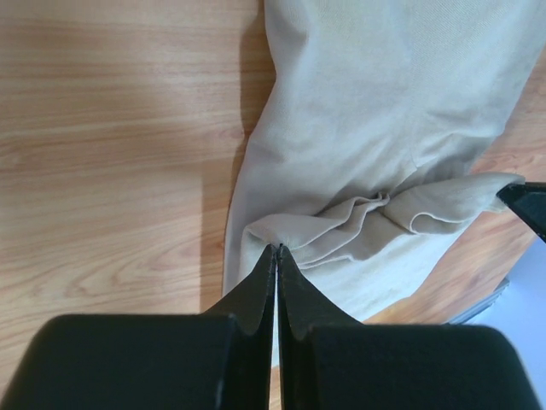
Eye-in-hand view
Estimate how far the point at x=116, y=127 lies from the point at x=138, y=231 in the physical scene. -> approximately 52 millimetres
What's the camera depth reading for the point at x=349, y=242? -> approximately 209 millimetres
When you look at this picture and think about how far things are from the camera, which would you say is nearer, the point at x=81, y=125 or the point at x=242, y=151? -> the point at x=81, y=125
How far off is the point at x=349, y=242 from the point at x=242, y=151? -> approximately 93 millimetres
